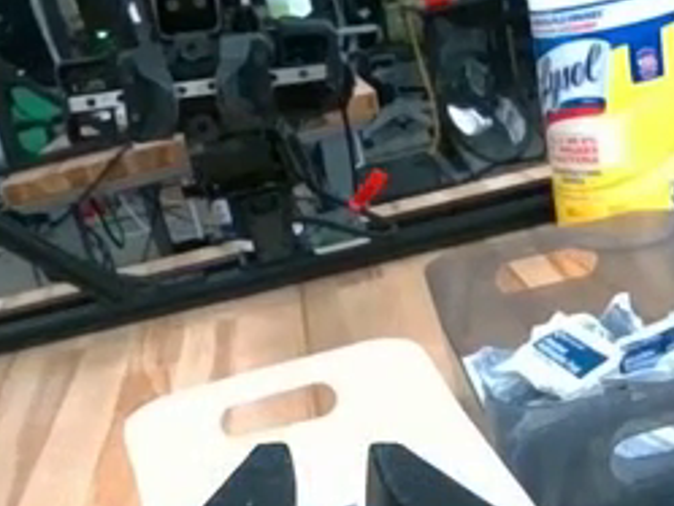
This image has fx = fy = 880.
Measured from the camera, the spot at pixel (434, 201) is 838 mm away.
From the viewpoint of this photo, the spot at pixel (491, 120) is 3938 mm away.
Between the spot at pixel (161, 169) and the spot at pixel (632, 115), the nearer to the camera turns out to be the spot at pixel (632, 115).
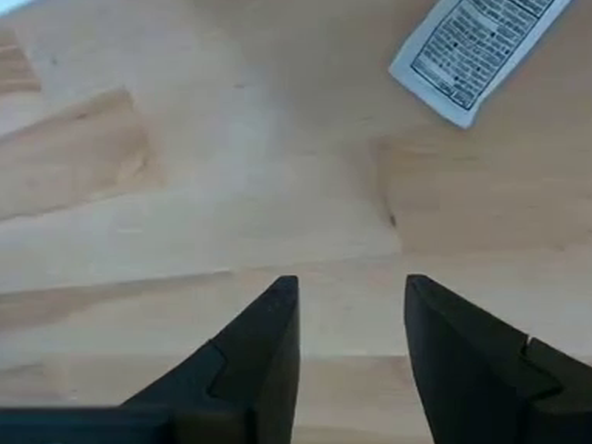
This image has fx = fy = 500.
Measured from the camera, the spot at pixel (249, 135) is 189 mm away.
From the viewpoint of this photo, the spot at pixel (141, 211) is 236 mm away.
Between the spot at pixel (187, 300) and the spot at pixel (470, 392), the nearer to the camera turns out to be the spot at pixel (470, 392).
